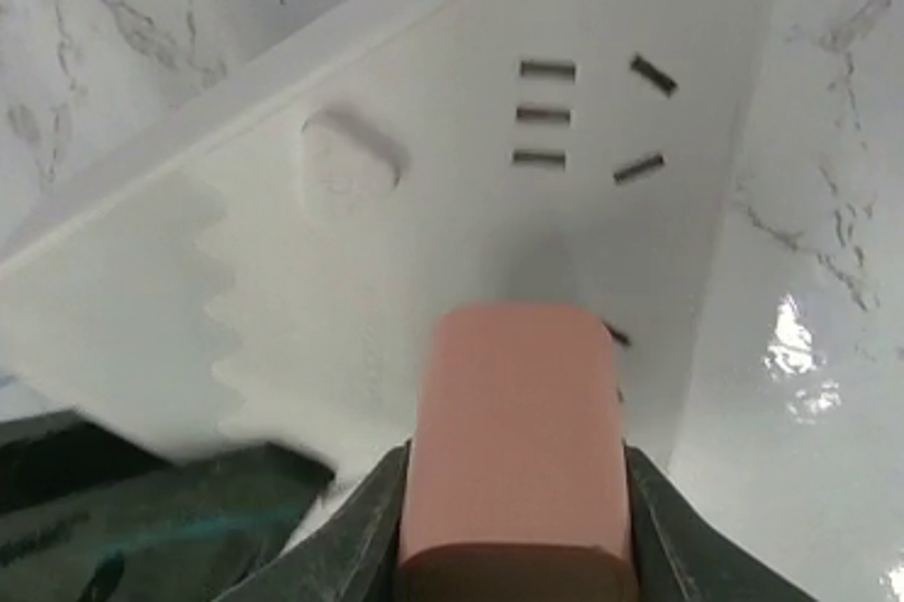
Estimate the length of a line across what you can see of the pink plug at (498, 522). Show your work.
Physical span ~ 2.6 cm
Edge pixels: (400, 522), (629, 522)
Span in the image = 629 - 400 = 229 px
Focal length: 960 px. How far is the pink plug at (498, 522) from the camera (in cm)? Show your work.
Depth = focal length * physical span / span in the image = 960 * 2.6 / 229 = 10.9 cm
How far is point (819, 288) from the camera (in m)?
0.20
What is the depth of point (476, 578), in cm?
10.5
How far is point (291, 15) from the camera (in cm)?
22.5
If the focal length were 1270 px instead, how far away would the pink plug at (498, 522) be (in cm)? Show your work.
Depth = focal length * physical span / span in the image = 1270 * 2.6 / 229 = 14.4 cm
